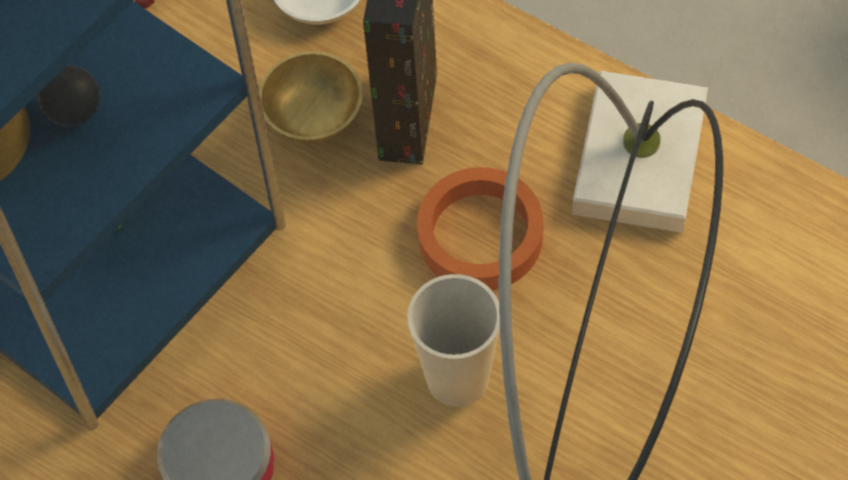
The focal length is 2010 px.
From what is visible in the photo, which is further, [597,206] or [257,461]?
[597,206]

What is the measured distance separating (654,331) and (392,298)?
20.7 cm

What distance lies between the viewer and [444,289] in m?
1.48

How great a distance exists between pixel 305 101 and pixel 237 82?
0.24m

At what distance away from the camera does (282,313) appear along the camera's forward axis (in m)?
1.58

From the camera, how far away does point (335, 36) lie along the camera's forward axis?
1.70 m

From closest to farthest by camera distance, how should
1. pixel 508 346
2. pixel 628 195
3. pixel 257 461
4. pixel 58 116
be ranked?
pixel 508 346
pixel 58 116
pixel 257 461
pixel 628 195

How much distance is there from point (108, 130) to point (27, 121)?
0.186 ft

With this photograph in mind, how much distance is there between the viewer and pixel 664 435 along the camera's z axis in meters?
1.52

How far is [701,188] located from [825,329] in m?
0.15

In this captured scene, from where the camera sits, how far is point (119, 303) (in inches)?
61.92

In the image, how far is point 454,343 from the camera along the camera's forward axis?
1542mm

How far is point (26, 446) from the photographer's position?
1533 mm

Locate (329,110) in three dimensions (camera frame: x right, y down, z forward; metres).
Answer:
(-0.078, -0.107, 1.663)

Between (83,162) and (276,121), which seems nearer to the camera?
(83,162)

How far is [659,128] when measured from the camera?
1.62 m

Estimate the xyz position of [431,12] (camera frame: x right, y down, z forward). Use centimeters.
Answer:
(0.6, -18.0, 158.5)
